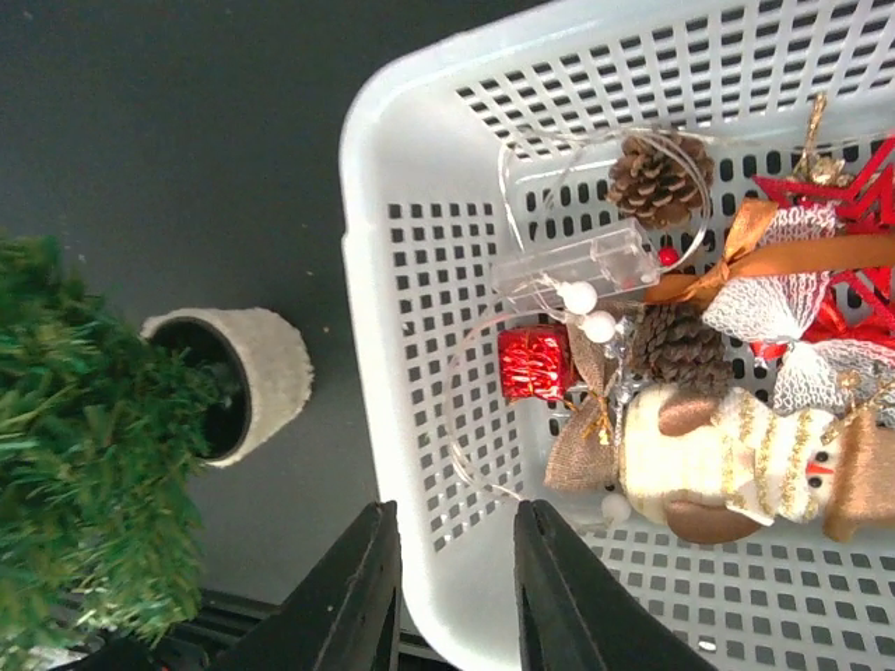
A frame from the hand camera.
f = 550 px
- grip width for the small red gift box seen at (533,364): 36mm
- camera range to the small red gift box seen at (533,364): 270mm
